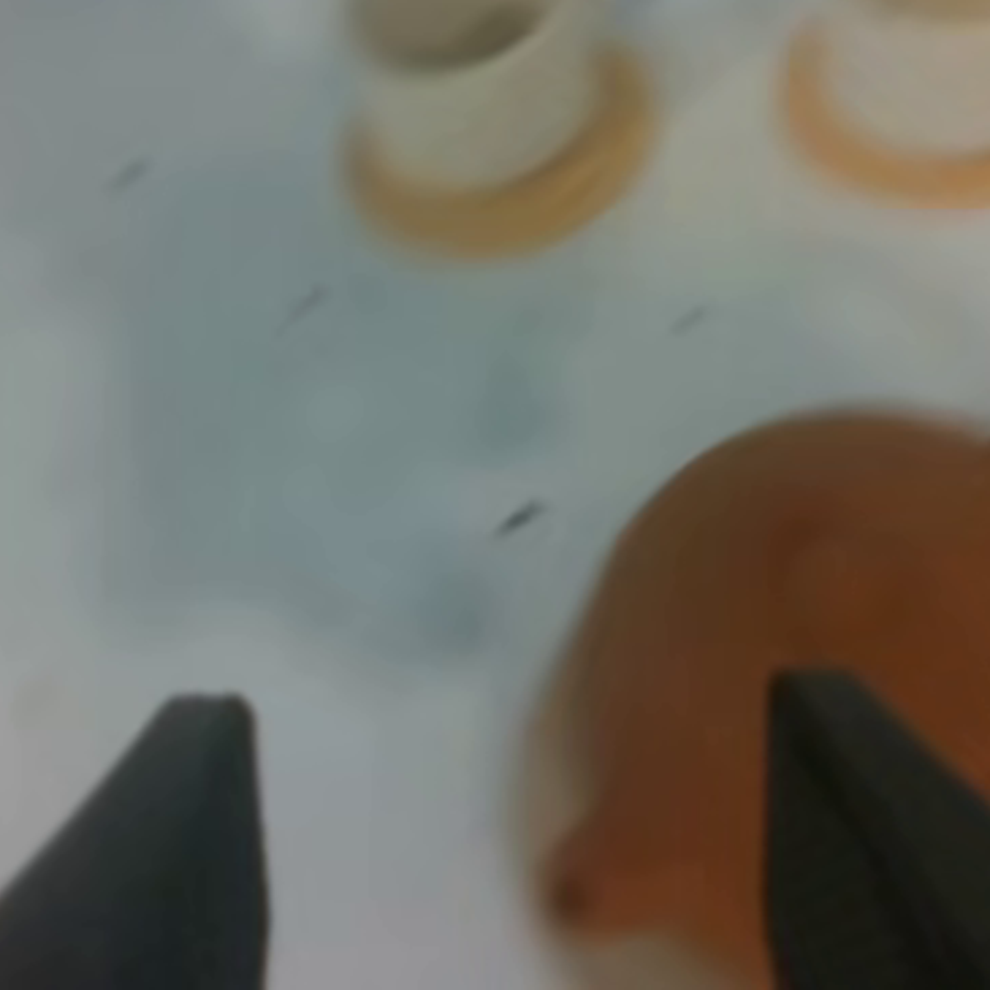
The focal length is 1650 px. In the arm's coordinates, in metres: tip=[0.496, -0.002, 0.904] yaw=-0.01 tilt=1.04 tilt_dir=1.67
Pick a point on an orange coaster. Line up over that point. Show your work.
Orange coaster: pixel (956, 180)
Spot straight below the gripper: below the picture
Gap right in the picture ≈ 0.083 m
Gap up in the picture ≈ 0.184 m
Picture right, in the arm's axes = (cos(yaw), sin(yaw)) = (cos(-0.01), sin(-0.01)) = (1.000, -0.010)
Picture up, in the arm's axes = (-sin(yaw), cos(yaw)) = (0.010, 1.000)
Move = gap right × picture right + gap up × picture up = 0.083 × (1.000, -0.010) + 0.184 × (0.010, 1.000) = (0.085, 0.183) m
New position = tip + move = (0.496, -0.002) + (0.085, 0.183) = (0.581, 0.181) m
Distance to move = √(0.085² + 0.183²) = 0.202 m
Lined up before the move (within 0.02 m)? 0.202 ≥ 0.02, so no
